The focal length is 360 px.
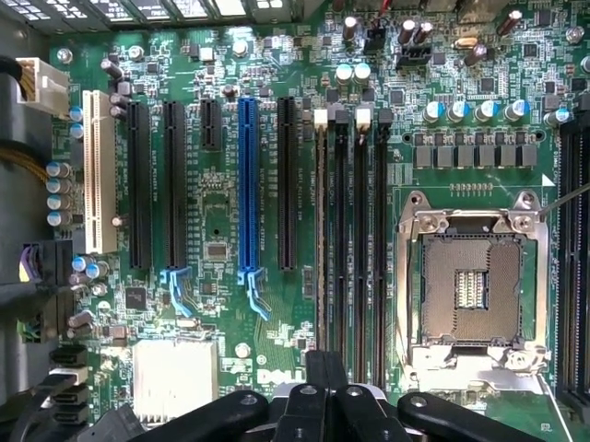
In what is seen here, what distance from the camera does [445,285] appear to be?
19.0 centimetres

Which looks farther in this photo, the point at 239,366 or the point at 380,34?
the point at 239,366

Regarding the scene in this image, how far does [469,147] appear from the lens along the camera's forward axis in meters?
0.183

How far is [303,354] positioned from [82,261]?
132 mm

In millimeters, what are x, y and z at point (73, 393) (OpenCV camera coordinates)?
(-124, 95, 202)

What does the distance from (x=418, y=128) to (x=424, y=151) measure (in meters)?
0.014

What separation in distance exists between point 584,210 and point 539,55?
8.2cm

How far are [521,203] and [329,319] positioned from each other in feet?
0.383

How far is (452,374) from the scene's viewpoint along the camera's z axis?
186 mm

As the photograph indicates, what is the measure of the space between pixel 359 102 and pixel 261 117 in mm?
53

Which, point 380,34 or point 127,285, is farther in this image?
point 127,285

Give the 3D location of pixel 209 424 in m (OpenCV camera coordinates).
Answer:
(-0.019, 0.045, 0.082)

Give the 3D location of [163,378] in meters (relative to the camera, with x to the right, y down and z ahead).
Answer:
(-0.072, 0.084, 0.198)

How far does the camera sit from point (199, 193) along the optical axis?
20.1 cm

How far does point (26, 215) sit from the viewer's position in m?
0.196

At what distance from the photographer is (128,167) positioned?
0.641 feet

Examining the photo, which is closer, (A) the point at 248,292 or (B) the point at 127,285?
(A) the point at 248,292

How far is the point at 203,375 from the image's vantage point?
19.7 centimetres

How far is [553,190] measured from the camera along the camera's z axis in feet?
0.608

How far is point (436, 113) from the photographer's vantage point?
0.593 ft

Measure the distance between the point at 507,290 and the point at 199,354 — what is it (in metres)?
0.166
